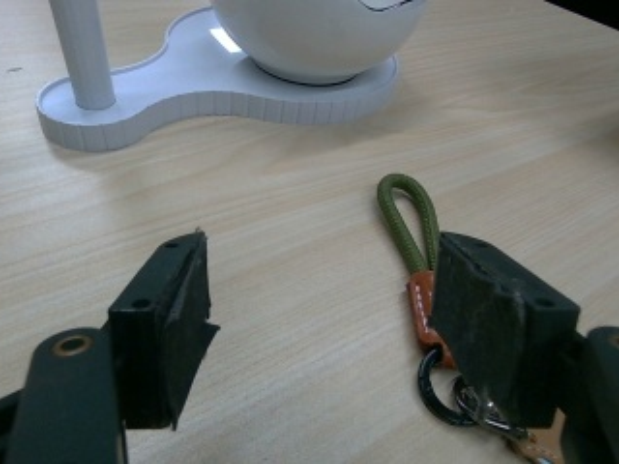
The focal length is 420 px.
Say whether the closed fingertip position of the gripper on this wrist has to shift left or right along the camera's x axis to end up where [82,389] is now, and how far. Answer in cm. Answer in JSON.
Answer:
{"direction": "left", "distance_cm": 3.5}

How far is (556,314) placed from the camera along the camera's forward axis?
69 millimetres

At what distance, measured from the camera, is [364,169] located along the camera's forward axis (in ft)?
0.77

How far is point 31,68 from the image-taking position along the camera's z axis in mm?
254

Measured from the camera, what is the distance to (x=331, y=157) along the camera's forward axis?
0.24 m

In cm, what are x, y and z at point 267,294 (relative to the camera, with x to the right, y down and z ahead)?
(-1.6, 2.5, 16.4)

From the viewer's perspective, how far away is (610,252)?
0.715ft

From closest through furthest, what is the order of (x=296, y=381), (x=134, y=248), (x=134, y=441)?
(x=134, y=441)
(x=296, y=381)
(x=134, y=248)

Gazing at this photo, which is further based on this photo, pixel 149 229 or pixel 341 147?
pixel 341 147

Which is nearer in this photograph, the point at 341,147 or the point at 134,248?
the point at 134,248

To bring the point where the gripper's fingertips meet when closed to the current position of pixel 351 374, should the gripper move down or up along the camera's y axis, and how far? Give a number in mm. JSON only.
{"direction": "down", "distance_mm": 42}

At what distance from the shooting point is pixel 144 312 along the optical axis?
6.6cm

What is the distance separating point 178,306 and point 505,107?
1.028 ft

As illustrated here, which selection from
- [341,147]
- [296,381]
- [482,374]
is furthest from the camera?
[341,147]

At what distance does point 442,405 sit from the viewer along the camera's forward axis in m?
0.14

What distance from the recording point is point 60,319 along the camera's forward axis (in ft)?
0.46

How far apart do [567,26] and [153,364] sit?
1.955ft

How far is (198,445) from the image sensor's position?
122 mm

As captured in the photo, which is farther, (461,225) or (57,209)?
(461,225)

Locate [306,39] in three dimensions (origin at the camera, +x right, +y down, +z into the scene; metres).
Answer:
(-0.002, -0.102, 0.222)

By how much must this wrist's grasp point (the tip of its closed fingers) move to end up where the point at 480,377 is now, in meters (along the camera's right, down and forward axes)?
(0.029, 0.021, -0.031)

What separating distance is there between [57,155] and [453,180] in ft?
0.69

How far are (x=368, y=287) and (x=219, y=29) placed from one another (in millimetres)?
232

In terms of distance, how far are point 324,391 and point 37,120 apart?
0.668ft

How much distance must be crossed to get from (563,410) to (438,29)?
1.392 ft

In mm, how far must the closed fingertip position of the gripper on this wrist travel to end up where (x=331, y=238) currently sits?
78

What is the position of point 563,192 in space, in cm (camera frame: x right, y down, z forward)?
(14.7, -2.3, 25.0)
